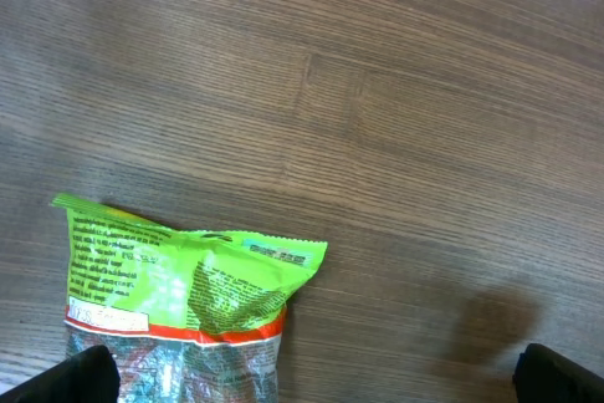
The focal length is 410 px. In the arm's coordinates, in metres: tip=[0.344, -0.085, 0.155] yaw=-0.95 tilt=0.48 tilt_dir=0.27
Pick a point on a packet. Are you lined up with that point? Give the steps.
Packet: at (178, 294)
Going straight down, the gripper lands at: (275, 282)
Gap right in the image ≈ -0.052 m
Gap up in the image ≈ -0.004 m
Image right, in the arm's axes = (cos(yaw), sin(yaw)) = (cos(-0.95), sin(-0.95)) = (0.582, -0.813)
Image up, in the arm's axes = (-sin(yaw), cos(yaw)) = (0.813, 0.582)
Move = gap right × image right + gap up × image up = -0.052 × (0.582, -0.813) + (-0.004) × (0.813, 0.582) = (-0.034, 0.040) m
New position = tip + move = (0.344, -0.085) + (-0.034, 0.040) = (0.310, -0.045) m
Length of the move = √((-0.034)² + 0.040²) = 0.052 m
Lined up (within 0.02 m)? 0.052 ≥ 0.02, so no
